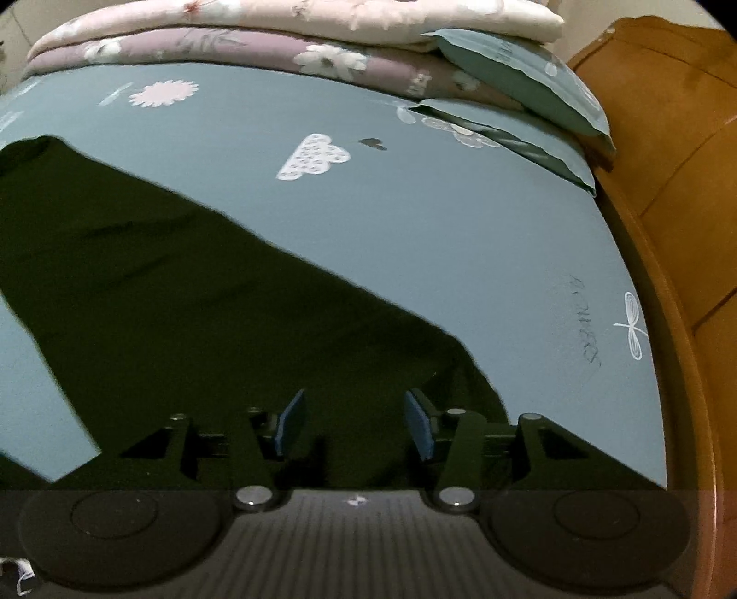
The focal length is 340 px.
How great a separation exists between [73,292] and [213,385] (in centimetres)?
16.9

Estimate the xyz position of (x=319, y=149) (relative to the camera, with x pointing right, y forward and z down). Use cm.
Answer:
(-5.2, 42.2, -22.6)

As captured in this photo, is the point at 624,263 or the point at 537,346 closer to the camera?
the point at 537,346

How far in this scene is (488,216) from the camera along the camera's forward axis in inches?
16.44

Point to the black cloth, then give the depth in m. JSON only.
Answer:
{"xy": [161, 295], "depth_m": 0.248}

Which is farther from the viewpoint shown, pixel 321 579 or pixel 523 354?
pixel 523 354

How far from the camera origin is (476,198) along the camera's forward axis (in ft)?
1.434

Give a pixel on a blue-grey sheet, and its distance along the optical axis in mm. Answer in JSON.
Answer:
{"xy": [460, 240], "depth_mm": 374}

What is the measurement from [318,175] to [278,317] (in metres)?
0.211

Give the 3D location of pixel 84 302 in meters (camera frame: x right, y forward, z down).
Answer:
(-0.235, 0.227, -0.013)

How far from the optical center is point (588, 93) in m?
0.487

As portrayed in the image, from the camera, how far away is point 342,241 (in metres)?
0.330

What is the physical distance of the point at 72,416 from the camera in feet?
0.599

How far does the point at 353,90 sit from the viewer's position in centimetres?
60.8

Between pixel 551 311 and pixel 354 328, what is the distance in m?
0.232

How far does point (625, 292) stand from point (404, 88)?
592 millimetres

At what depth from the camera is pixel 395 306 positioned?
292 millimetres

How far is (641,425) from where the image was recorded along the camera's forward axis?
0.278 m

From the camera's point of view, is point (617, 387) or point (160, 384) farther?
point (617, 387)
